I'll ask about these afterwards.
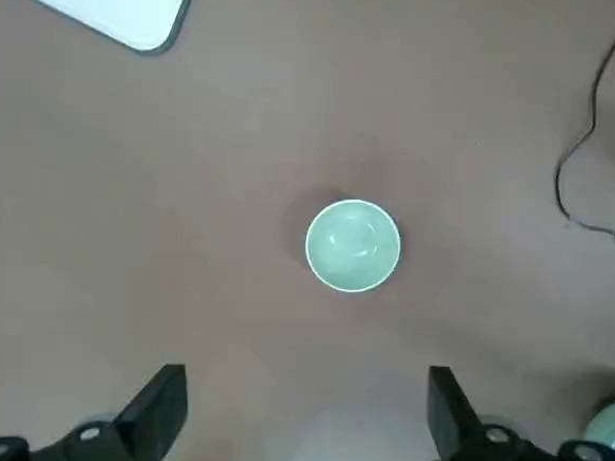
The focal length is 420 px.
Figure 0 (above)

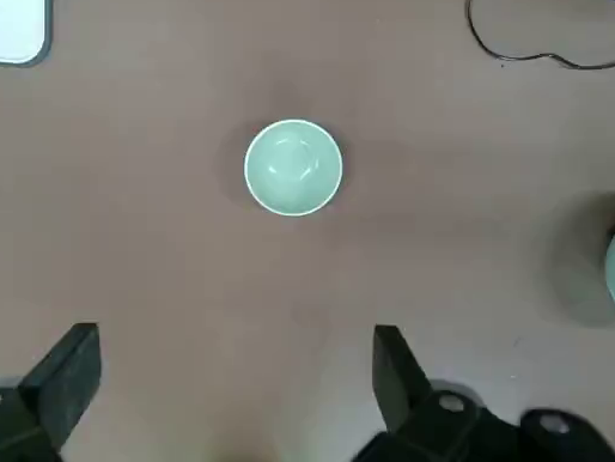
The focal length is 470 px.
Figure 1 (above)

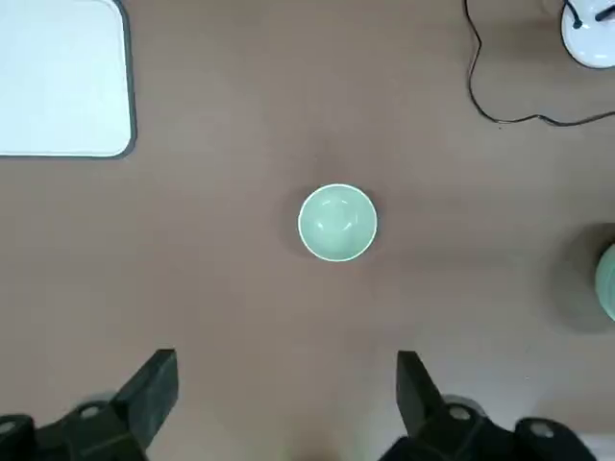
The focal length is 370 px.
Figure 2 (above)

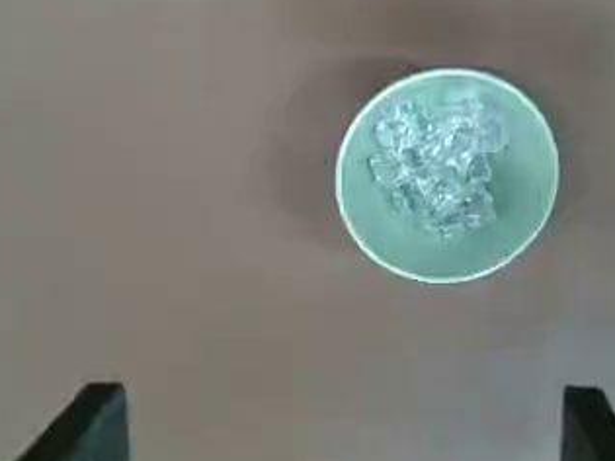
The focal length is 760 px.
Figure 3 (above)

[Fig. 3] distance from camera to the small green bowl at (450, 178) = 43.0 cm
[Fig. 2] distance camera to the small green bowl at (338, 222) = 61.1 cm
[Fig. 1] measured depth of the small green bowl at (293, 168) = 61.2 cm
